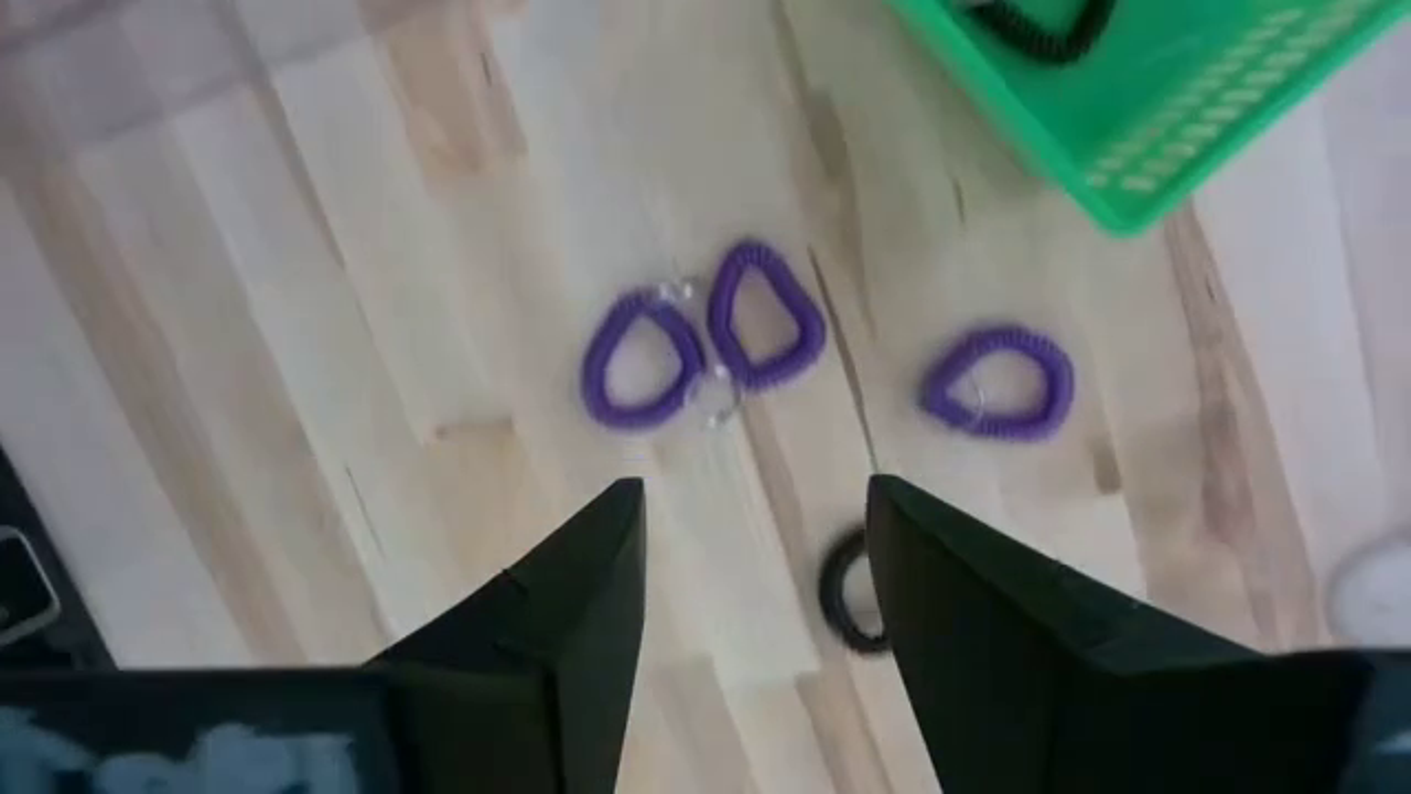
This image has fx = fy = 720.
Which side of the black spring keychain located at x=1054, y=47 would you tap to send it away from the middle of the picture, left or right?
Left.
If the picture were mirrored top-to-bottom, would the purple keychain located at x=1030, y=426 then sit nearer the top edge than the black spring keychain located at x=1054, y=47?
Yes.
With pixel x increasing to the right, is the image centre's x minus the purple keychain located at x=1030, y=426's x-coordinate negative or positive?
Negative.
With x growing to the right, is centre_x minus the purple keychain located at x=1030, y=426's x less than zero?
Yes.
